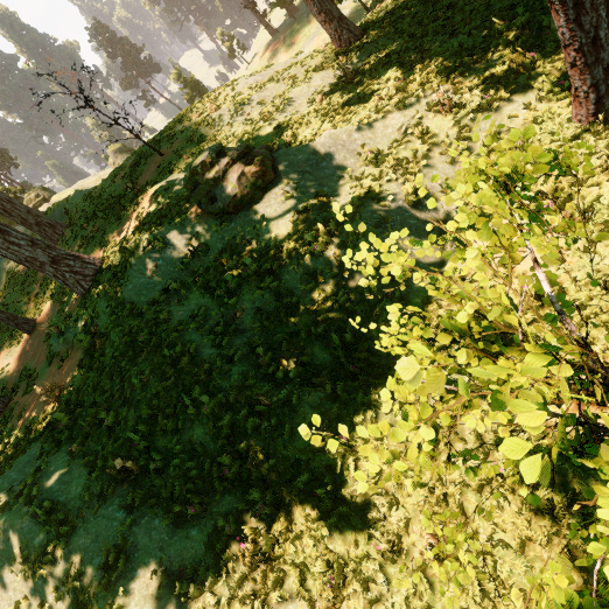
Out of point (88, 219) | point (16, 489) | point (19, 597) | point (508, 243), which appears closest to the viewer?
point (508, 243)

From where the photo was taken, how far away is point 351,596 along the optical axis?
6.32 metres

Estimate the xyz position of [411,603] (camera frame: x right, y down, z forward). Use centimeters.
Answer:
(157, 443, 589)

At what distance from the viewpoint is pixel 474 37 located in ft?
38.2

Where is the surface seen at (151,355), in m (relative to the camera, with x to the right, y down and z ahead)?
(-4.50, 1.45, 10.73)

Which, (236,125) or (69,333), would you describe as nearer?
(69,333)

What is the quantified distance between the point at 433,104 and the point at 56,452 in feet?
48.7

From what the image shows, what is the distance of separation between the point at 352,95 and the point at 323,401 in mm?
10880

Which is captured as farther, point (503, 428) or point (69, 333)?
point (69, 333)

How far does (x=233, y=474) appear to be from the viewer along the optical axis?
7.93m

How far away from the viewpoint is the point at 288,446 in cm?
744

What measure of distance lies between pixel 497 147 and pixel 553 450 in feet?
10.5

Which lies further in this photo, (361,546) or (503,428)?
(361,546)

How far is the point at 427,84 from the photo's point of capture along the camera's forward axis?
11278 mm

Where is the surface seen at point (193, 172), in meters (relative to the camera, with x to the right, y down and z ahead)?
(-3.44, -4.09, 11.09)

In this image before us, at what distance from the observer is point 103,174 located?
4601 centimetres

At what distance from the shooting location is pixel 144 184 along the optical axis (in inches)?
719

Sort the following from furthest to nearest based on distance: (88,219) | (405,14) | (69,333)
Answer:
(88,219) → (405,14) → (69,333)

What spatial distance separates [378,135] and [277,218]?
13.2 ft

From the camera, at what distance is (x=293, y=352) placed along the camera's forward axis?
907 cm

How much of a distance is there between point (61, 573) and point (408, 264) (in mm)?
10387

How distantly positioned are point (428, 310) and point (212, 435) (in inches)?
217

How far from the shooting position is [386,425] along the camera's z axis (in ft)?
8.51
